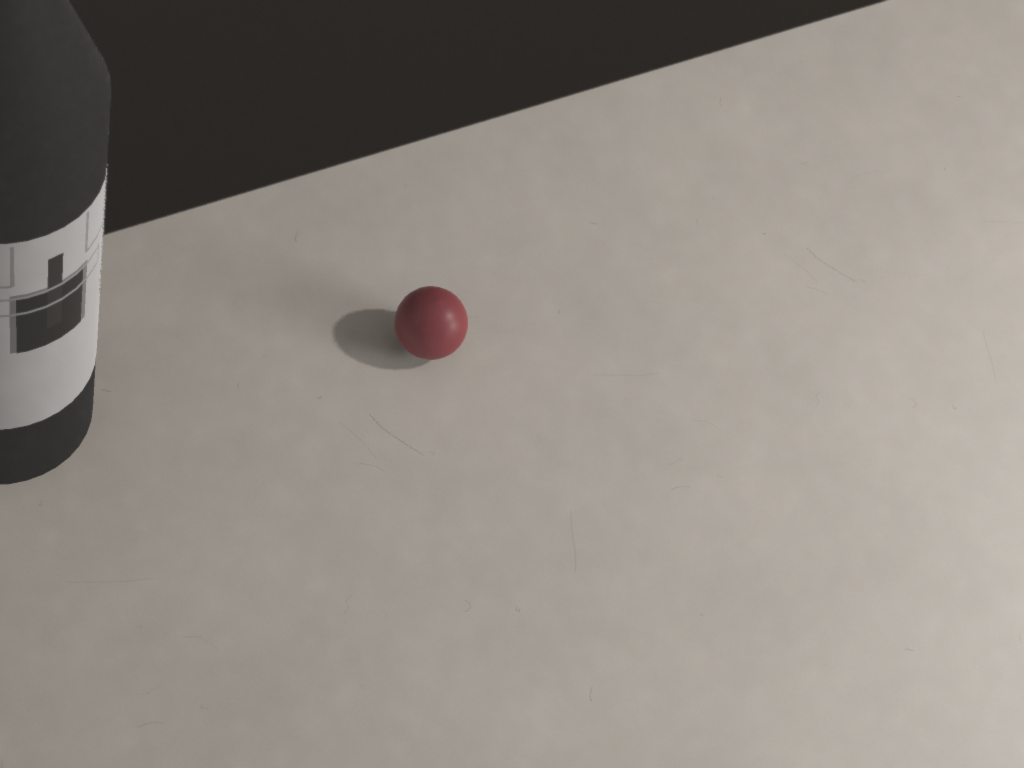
Please compute the straight-line distance between the ball at (431, 323) and the spot at pixel (148, 267). Measure in millimeters. Tell me briefly.
Answer: About 129 mm apart.
Tell me the distance between the camera and the spot at pixel (943, 134). Measure in millimeters. Answer in a sentence.
Answer: The spot at pixel (943, 134) sits about 924 mm away.
How far off is the spot at pixel (868, 674) from the spot at pixel (25, 342) in millimeters? Tell me briefly.
Answer: Roughly 365 mm.
Compute the norm of the vector from the spot at pixel (943, 134) to the spot at pixel (120, 185). Measure in millimeters. Answer in a sentence.
Answer: It's about 604 mm.
In terms of depth, which comes first from the camera: the ball at (431, 323) or the spot at pixel (120, 185)? Answer in a sentence.
Answer: The nearer one is the ball at (431, 323).
How far does the camera sit from the spot at pixel (25, 342) in millimeters? Tell me briefly.
Answer: Close to 606 mm.
Give me the depth of the spot at pixel (868, 674). Measure in millimeters. Tell me briefly.
Answer: 718 mm, roughly.
what is distance of the spot at pixel (148, 267) to the camera
Measure in millimeters. Tell me briefly.
Answer: Maybe 754 mm.
